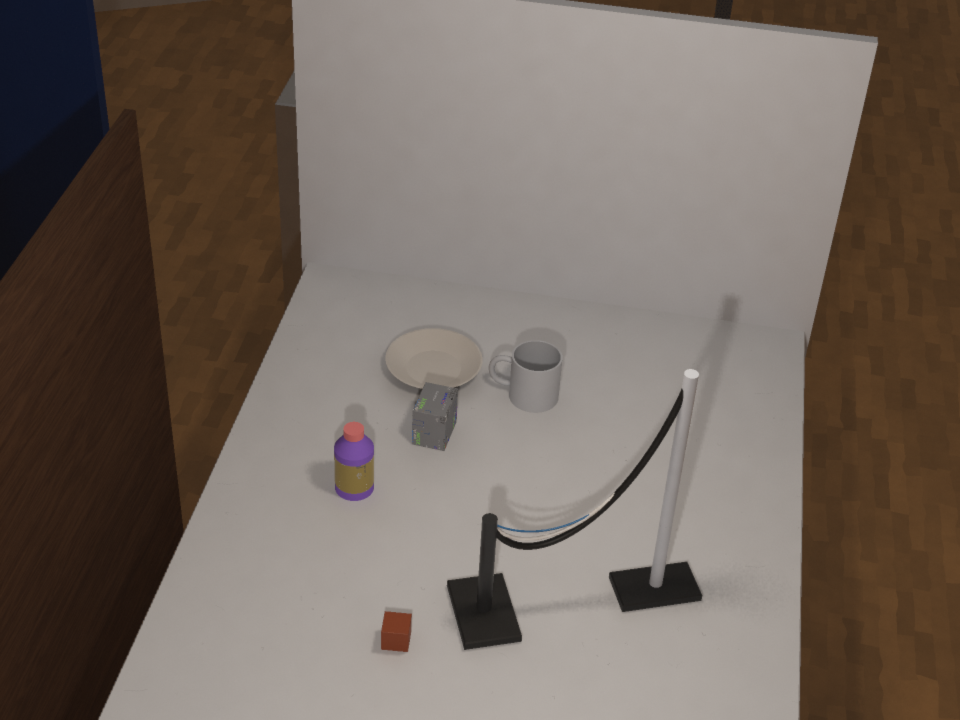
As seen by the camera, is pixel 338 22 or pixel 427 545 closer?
pixel 427 545

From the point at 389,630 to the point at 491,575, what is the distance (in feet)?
0.508

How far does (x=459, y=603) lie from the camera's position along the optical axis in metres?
2.100

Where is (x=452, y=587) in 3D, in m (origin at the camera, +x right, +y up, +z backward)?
(-0.038, -0.318, -2.123)

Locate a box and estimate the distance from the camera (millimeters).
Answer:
(434, 416), 2320 millimeters

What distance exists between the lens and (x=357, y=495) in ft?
7.418

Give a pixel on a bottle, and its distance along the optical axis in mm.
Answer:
(354, 463), 2219 mm

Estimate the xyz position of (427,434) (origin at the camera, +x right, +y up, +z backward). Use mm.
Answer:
(-81, -115, -2347)

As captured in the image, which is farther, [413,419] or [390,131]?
[390,131]

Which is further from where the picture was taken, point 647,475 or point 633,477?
point 647,475

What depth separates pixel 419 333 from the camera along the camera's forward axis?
255.2 centimetres

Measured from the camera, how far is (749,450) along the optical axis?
2393 millimetres

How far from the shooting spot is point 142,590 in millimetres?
3045

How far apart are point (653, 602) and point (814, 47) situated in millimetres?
877

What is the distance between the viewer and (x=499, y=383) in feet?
8.078

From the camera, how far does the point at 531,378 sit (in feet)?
7.862

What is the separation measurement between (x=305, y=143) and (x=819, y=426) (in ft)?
5.307

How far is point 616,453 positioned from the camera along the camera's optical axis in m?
2.374

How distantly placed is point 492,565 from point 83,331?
35.27 inches
